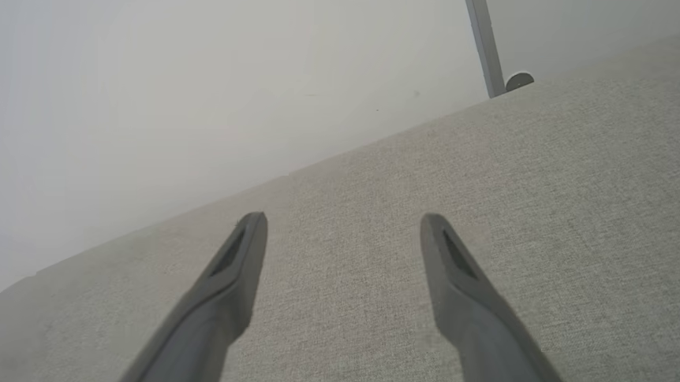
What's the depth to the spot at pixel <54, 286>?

approx. 49.0 cm

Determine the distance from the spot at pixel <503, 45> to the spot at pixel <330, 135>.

approx. 29.9 cm

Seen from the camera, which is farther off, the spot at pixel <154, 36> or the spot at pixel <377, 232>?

the spot at pixel <154, 36>

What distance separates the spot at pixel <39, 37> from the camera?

approx. 54.9 cm

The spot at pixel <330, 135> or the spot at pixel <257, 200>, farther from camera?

the spot at pixel <330, 135>

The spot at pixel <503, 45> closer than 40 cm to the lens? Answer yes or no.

no

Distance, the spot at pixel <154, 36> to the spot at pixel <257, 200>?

approx. 32.1 cm

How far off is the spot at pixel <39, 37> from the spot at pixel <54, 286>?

approx. 36.3 cm

